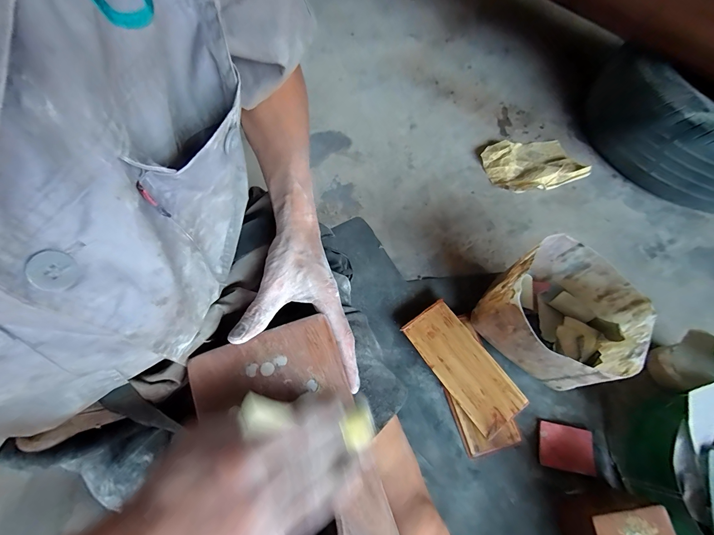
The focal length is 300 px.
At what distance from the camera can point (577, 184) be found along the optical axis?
0.811 m

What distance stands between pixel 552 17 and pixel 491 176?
2.189 ft

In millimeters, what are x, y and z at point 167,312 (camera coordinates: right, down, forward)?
(-110, 26, 175)

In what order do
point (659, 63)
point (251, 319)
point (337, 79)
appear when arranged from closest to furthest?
point (251, 319) → point (659, 63) → point (337, 79)

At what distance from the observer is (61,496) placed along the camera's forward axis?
510 mm

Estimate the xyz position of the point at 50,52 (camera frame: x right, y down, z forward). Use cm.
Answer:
(-10.8, -7.5, 10.6)

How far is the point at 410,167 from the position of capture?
0.845 metres

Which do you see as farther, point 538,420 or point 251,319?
point 538,420

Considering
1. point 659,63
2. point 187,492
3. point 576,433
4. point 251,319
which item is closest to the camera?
point 187,492

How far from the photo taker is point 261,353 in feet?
0.852

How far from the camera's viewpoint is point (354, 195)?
0.800 meters

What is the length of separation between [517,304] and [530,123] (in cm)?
70.3

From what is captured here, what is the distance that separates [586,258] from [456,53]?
0.869 m

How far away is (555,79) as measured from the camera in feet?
3.222

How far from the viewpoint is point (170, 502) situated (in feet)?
0.595

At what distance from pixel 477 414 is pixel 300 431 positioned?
1.547 feet

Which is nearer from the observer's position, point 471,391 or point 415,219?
point 471,391

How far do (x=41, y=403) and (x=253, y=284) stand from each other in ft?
0.579

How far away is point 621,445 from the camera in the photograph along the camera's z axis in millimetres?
554

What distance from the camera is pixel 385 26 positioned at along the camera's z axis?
1105 millimetres

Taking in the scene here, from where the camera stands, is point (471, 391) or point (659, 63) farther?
point (659, 63)

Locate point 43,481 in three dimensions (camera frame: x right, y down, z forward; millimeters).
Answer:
(-543, 370, 525)

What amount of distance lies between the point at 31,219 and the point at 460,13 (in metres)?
1.470
